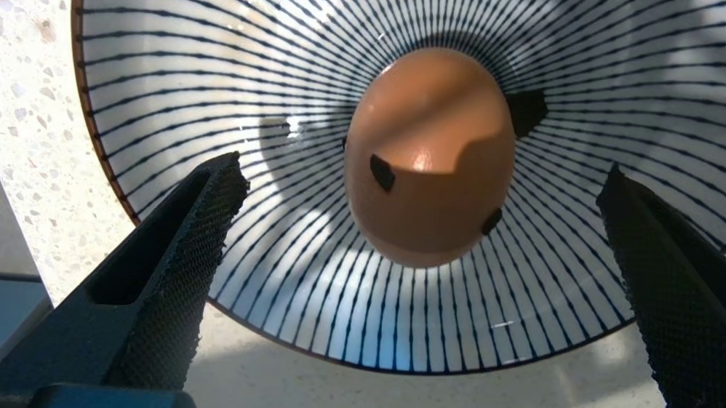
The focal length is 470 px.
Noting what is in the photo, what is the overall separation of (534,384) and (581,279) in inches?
3.30

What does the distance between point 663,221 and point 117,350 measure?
0.103 m

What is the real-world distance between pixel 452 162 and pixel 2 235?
1446mm

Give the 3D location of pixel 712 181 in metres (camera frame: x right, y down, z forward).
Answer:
(0.102, -0.007, 0.132)

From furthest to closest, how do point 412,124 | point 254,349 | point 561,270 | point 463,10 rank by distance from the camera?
point 254,349 > point 561,270 > point 463,10 > point 412,124

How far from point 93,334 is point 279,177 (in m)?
0.093

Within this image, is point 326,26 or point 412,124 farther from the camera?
point 326,26

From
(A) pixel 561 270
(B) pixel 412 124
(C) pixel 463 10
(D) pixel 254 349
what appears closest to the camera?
(B) pixel 412 124

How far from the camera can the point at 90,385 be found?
0.062 m

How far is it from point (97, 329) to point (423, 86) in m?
0.079

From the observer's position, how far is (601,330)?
6.04 inches

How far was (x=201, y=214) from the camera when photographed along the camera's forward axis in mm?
97

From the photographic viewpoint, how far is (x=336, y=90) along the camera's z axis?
0.141 metres

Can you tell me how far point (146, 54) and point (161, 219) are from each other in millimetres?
56

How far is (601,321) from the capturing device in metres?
0.154

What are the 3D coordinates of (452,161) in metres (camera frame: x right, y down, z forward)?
(0.021, -0.010, 0.108)

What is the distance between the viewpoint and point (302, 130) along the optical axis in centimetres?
14.8

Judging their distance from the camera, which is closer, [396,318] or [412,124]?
[412,124]

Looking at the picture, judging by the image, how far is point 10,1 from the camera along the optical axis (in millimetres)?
137

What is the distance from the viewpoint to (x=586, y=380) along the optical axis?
216 millimetres

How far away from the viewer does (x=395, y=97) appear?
4.28 inches

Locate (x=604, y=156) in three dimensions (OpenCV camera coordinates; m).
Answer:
(0.077, -0.015, 0.145)

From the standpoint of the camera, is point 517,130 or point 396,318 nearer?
point 517,130
